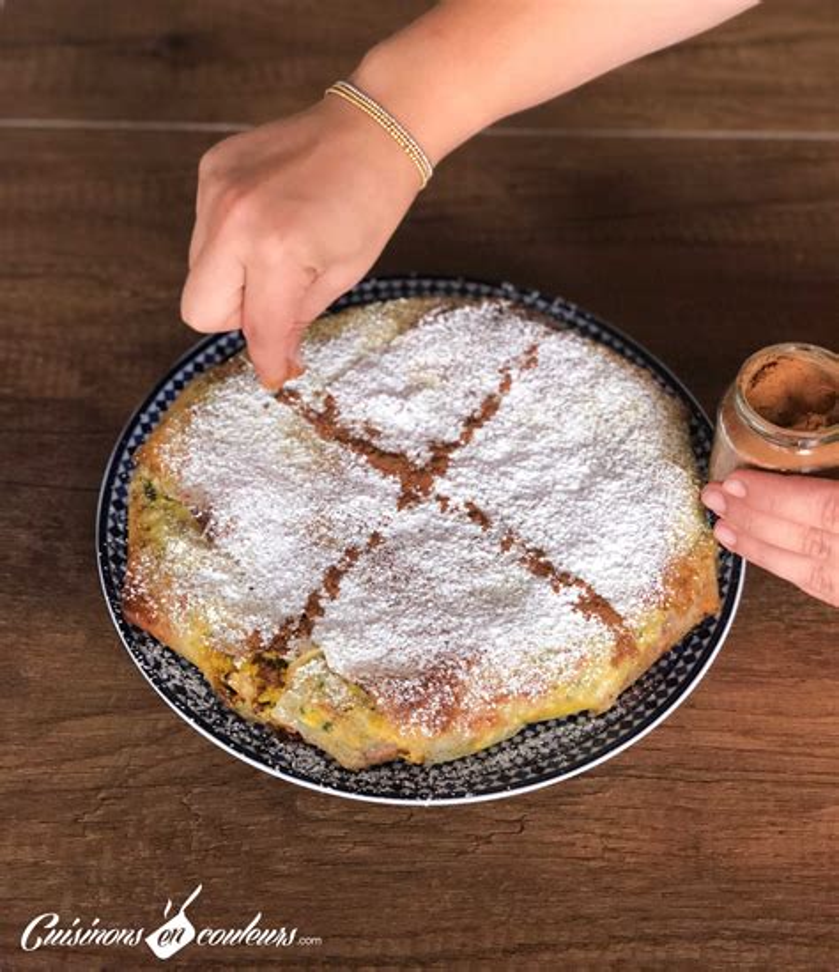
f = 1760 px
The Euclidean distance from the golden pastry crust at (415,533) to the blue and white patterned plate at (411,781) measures 11.5 centimetres.
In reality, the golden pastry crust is 26.6 centimetres wide.
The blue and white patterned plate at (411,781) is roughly 28.0 centimetres across.
